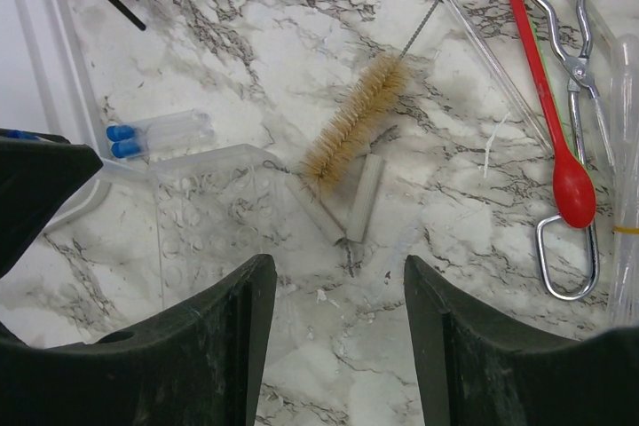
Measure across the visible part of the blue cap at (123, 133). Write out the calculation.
True span ≈ 2.1 cm
Edge pixels: (106, 133), (134, 133)
Span in the image = 134 - 106 = 28 px
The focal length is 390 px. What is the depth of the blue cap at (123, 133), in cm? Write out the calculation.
Depth = focal length · true span / span in the image = 390 · 2.1 / 28 = 29.2 cm
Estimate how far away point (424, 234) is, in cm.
23.3
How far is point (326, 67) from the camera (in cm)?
25.5
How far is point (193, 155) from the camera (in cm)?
28.2
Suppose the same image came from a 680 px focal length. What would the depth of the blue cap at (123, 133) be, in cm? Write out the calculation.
Depth = focal length · true span / span in the image = 680 · 2.1 / 28 = 51.0 cm
